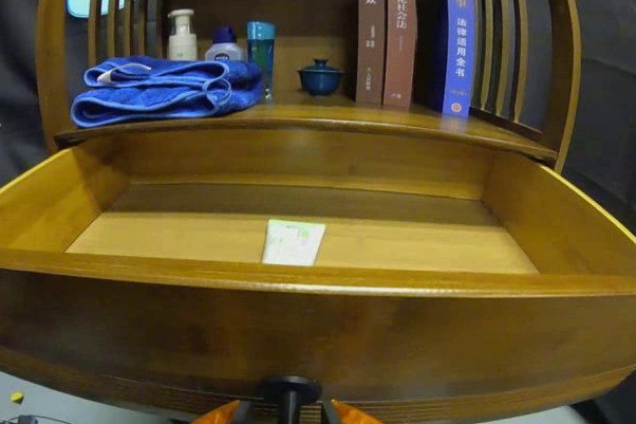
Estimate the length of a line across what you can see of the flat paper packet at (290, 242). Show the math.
True size ≈ 4.9 cm
Endpoints: (265, 240), (320, 246)
Size in the image = √((320 − 265)² + (246 − 240)²) = 55 px
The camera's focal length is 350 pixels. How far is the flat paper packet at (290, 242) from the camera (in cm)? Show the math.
Distance from the camera = focal length × true size ÷ size in the image = 350 × 4.9 ÷ 55 = 31.2 cm
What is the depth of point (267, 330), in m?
0.123
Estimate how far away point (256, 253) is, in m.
0.308
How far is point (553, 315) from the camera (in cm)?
11.1
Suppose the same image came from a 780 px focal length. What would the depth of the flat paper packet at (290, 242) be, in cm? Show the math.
Distance from the camera = focal length × true size ÷ size in the image = 780 × 4.9 ÷ 55 = 69.5 cm
